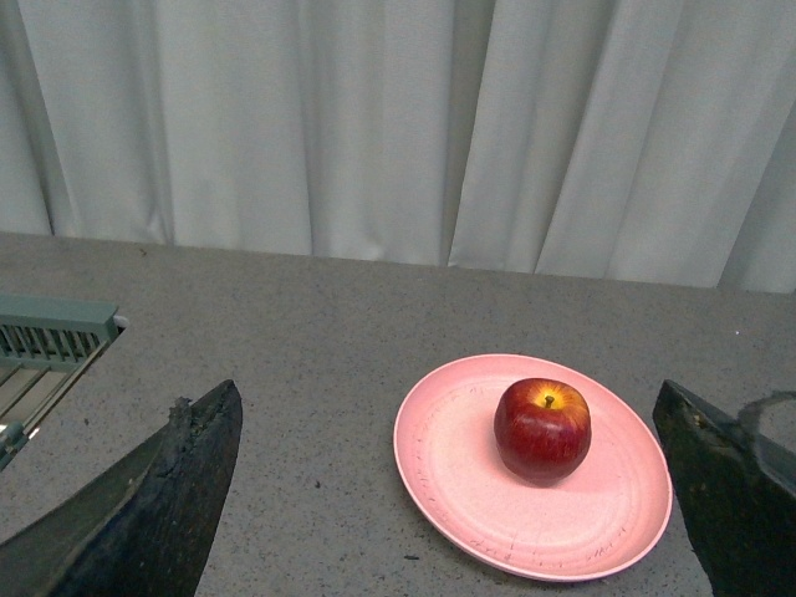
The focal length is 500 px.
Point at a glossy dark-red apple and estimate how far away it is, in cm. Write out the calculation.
Position in the image: (544, 429)
Edges: (542, 378), (542, 484)
Span in the image = 484 - 378 = 106 px
True span ≈ 8.4 cm
Depth = focal length * true span / span in the image = 500 * 8.4 / 106 = 39.6 cm
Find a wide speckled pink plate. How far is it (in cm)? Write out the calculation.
Position in the image: (460, 467)
Edges: (401, 407), (664, 528)
Span in the image = sqrt((664 - 401)^2 + (528 - 407)^2) = 289 px
True span ≈ 22.4 cm
Depth = focal length * true span / span in the image = 500 * 22.4 / 289 = 38.8 cm
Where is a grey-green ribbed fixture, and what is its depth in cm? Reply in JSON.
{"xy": [50, 337], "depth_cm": 60.1}
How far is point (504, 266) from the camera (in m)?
0.741
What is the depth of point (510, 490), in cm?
40.7
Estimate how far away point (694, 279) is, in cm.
72.4
